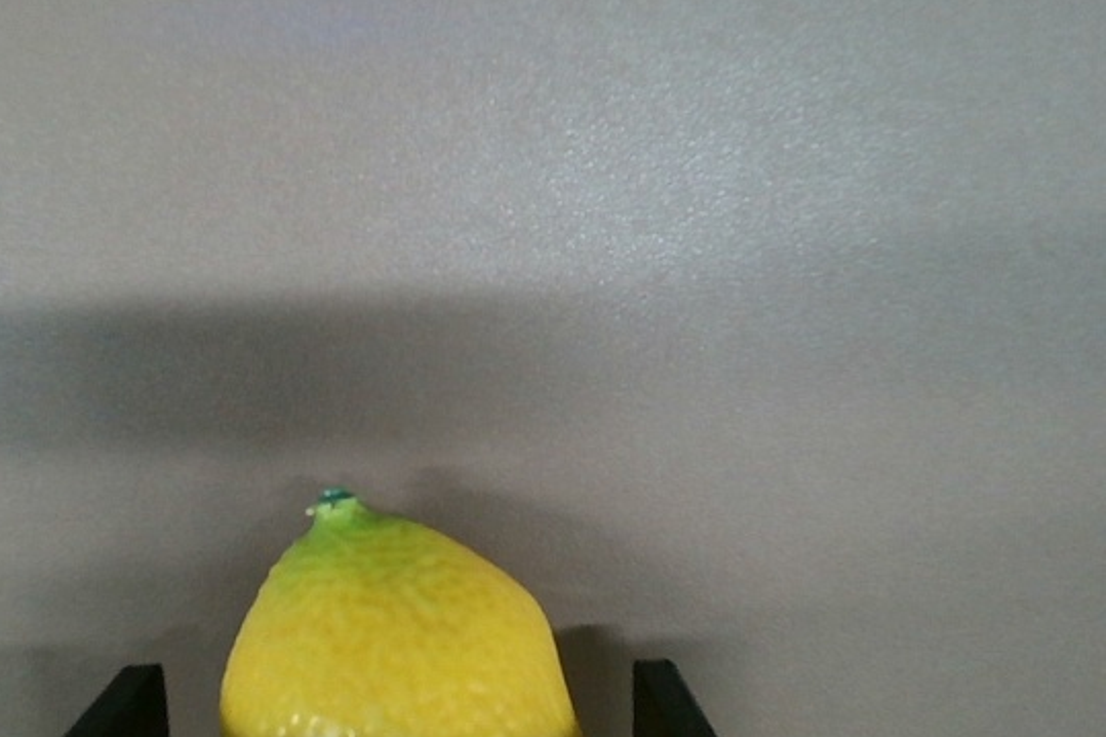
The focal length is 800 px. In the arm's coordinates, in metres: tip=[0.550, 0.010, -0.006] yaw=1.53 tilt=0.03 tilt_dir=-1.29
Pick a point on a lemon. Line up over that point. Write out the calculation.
Lemon: pixel (399, 713)
Where the gripper would land: (401, 674)
Error right in the image ≈ 0.005 m
Error up in the image ≈ 0.021 m, after correcting for the viewing angle (in raw pixels, the point is below the landing spot)
Image right, in the arm's axes = (cos(yaw), sin(yaw)) = (cos(1.53), sin(1.53)) = (0.041, 0.999)
Image up, in the arm's axes = (-sin(yaw), cos(yaw)) = (-0.999, 0.041)
Move = error right · image right + error up · image up = 0.005 · (0.041, 0.999) + 0.021 · (-0.999, 0.041) = (-0.021, 0.006) m
New position = tip + move = (0.550, 0.010) + (-0.021, 0.006) = (0.529, 0.016) m
Length of the move = √((-0.021)² + 0.006²) = 0.022 m
Lined up before the move (within 0.02 m)? 0.022 ≥ 0.02, so no
